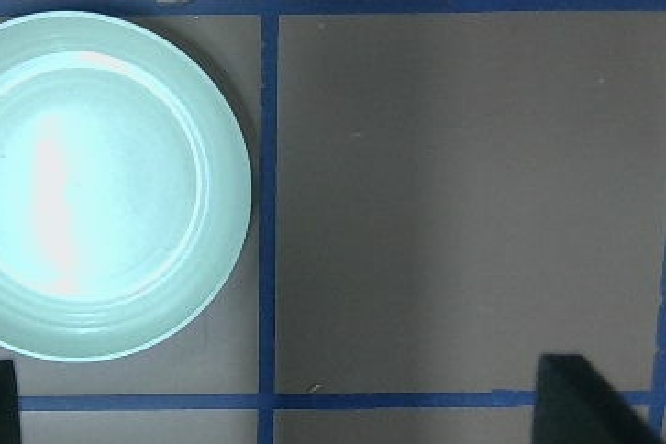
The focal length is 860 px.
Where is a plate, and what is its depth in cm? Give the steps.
Position in the image: (74, 167)
Endpoints: (72, 11), (72, 360)
Size in the image = 360 - 11 = 349 px
Physical size ≈ 19.8 cm
Distance from the camera = focal length * physical size / size in the image = 860 * 19.8 / 349 = 48.8 cm
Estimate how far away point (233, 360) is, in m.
0.520
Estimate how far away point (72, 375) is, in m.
0.523
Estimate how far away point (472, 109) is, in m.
0.492
